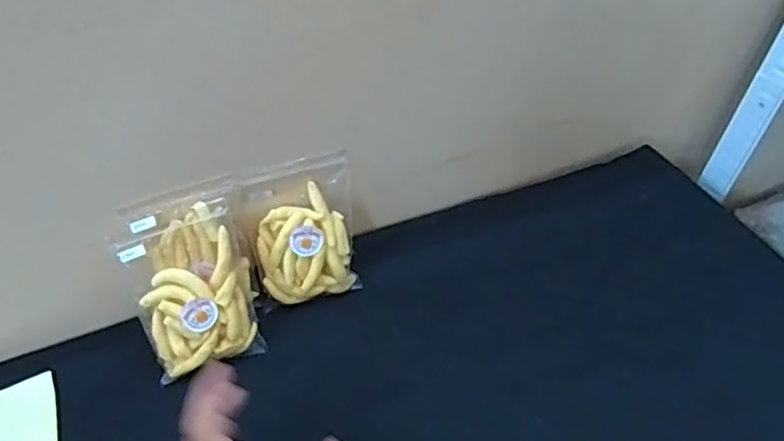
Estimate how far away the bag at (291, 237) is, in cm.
54.0
